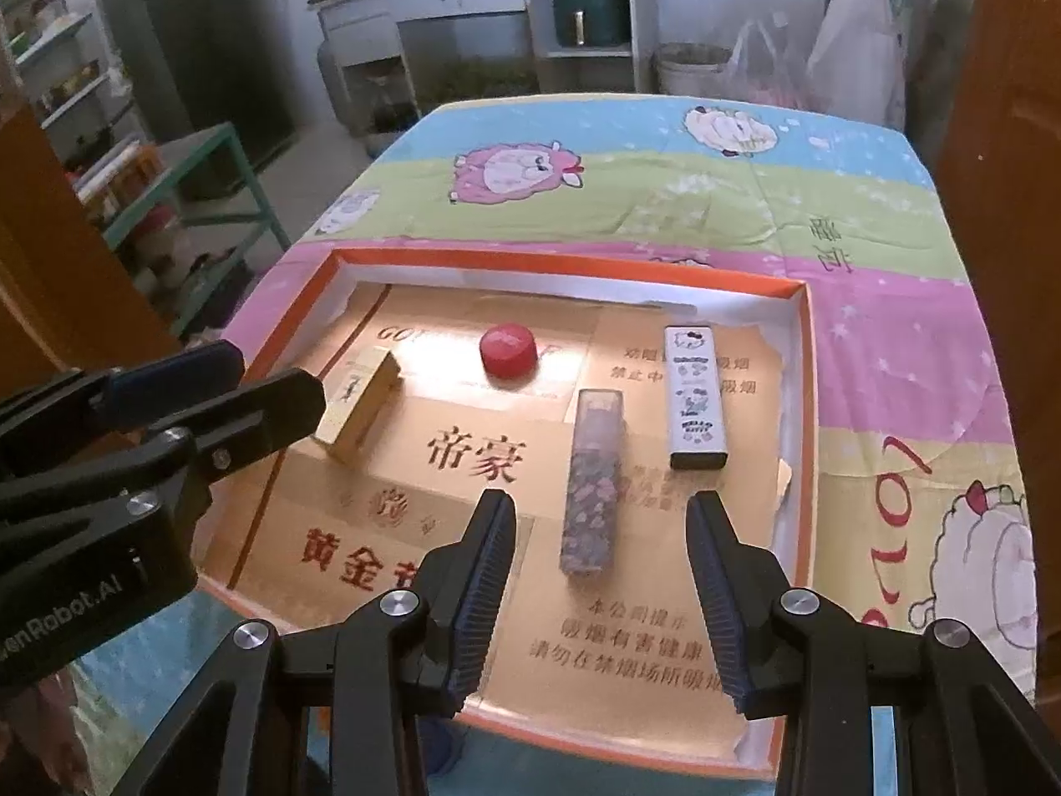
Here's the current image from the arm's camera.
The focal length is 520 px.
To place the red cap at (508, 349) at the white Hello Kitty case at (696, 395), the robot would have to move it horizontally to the right in the image.
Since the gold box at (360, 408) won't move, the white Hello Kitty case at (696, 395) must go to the left in the image to meet it.
